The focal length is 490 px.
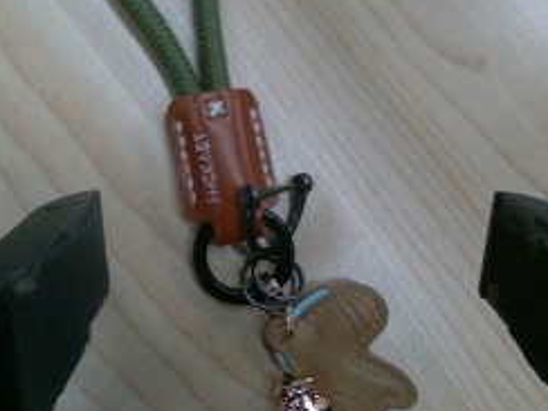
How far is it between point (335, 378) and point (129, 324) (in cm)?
5.9

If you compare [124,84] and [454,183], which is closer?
[124,84]

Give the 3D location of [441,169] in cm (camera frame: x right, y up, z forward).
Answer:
(5.1, 1.1, 15.2)

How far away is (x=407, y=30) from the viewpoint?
14.9 centimetres

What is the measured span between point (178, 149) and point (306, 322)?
5.9 cm

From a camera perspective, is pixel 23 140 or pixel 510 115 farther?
pixel 510 115

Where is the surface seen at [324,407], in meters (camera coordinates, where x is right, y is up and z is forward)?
(0.014, -0.056, 0.138)

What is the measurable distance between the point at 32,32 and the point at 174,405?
107 millimetres

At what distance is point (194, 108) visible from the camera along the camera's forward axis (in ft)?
0.404

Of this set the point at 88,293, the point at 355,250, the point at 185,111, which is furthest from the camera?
the point at 355,250

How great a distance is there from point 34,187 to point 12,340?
7.2 cm

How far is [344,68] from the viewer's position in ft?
0.473

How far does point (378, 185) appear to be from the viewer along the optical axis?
0.482 ft

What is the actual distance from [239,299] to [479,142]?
0.293 feet

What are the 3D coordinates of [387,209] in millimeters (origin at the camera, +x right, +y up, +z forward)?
(34, -1, 148)

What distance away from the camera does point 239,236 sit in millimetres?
128

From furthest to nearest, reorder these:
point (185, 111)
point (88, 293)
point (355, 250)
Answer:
point (355, 250) > point (185, 111) > point (88, 293)

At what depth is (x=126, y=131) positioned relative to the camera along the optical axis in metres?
0.130

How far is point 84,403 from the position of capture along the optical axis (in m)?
0.128

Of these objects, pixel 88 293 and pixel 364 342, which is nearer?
pixel 88 293

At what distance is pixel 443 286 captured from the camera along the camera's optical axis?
0.499ft

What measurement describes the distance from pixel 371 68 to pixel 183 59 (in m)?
0.057

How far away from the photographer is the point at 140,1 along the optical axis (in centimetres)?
12.4
